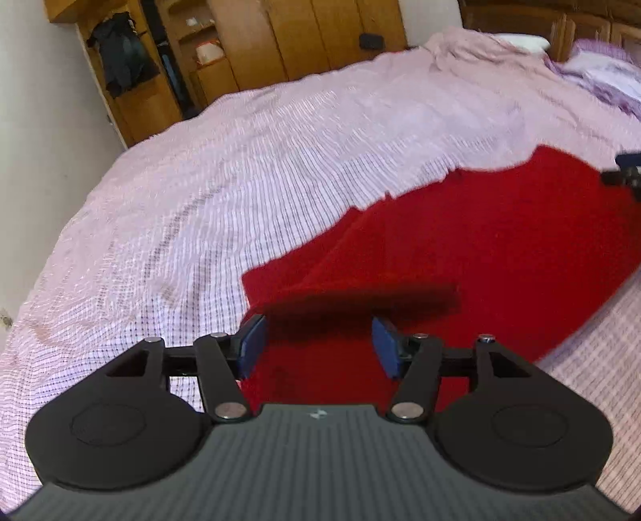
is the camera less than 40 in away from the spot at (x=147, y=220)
Yes
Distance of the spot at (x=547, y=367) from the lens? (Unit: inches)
6.2
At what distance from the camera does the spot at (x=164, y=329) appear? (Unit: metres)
0.275
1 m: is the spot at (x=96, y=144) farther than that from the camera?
Yes
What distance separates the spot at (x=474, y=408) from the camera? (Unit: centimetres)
5.8
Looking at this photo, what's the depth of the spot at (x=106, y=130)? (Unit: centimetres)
243.6
